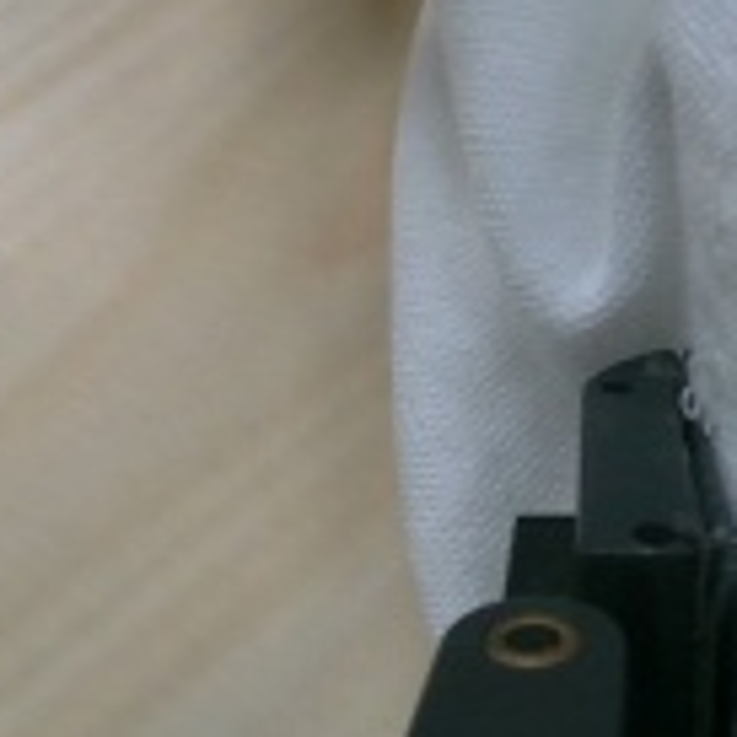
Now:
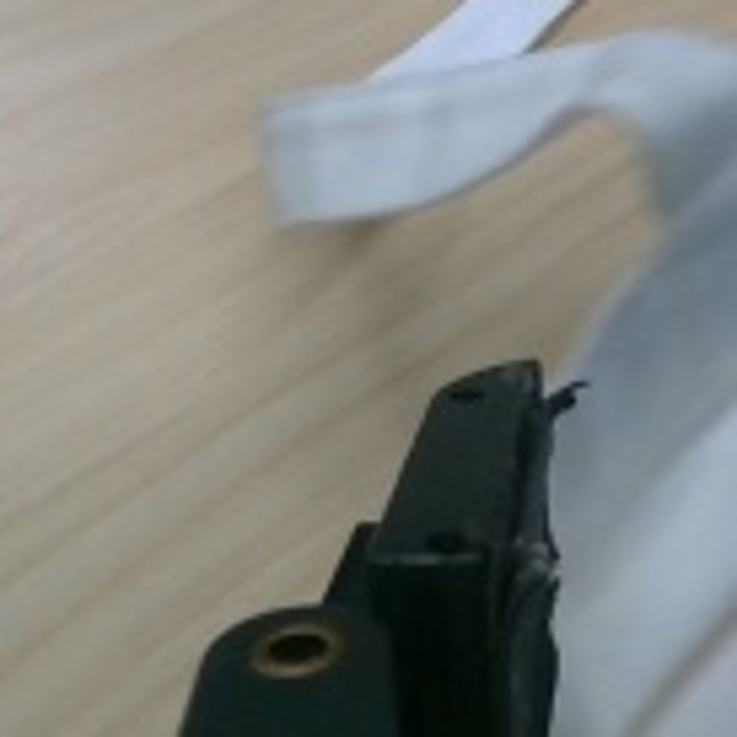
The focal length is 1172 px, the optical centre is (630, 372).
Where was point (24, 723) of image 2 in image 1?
out of view
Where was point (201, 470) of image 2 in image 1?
out of view
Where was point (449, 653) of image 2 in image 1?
on the gripper
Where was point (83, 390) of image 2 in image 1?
out of view
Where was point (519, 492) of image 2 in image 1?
on the gripper
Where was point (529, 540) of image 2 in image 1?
on the gripper
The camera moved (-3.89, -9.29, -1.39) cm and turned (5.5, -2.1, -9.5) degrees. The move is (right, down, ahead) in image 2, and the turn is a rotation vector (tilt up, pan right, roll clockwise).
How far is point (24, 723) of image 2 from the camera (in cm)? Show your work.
In image 1: out of view, so can't triangulate
Estimated depth: about 18.5 cm
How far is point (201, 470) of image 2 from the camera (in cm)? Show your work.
In image 1: out of view, so can't triangulate
Estimated depth: about 21.2 cm
